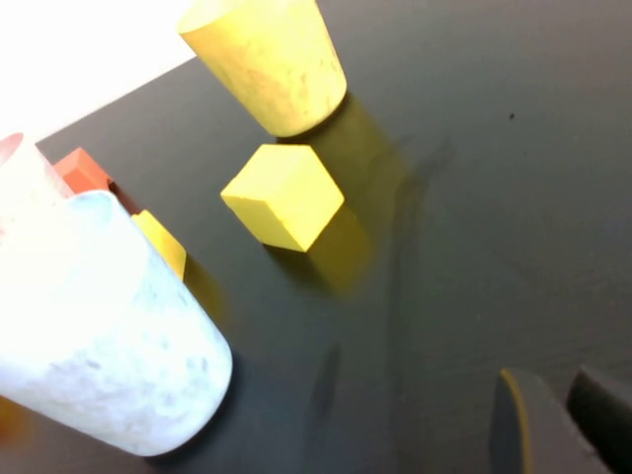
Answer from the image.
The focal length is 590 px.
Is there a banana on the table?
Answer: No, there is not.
Which has the larger depth value, the spot at (160, 427) or the light blue cup near (99, 326)?
Answer: Of the spot at (160, 427) and the light blue cup near (99, 326), the more distant from the viewpoint is the spot at (160, 427).
Find the distance between the spot at (366, 70) and the camera. Answer in mm.
Answer: Along the camera's viewing axis, the spot at (366, 70) is 321mm out.
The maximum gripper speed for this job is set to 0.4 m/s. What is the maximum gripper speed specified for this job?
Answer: 0.4 m/s.
Of the spot at (144, 448) and the spot at (434, 60), which sits deeper in the scene?
Answer: Between the spot at (144, 448) and the spot at (434, 60), the more distant from the lens is the spot at (434, 60).
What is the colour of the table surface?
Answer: Dark grey, nearly black.
The spot at (413, 299) is how far from the camera, in mm?
Answer: The photo places the spot at (413, 299) at a depth of 198mm.
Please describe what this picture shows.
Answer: The picture shows several cups and small coloured blocks on a dark tabletop, with part of a gripper visible at the lower right.
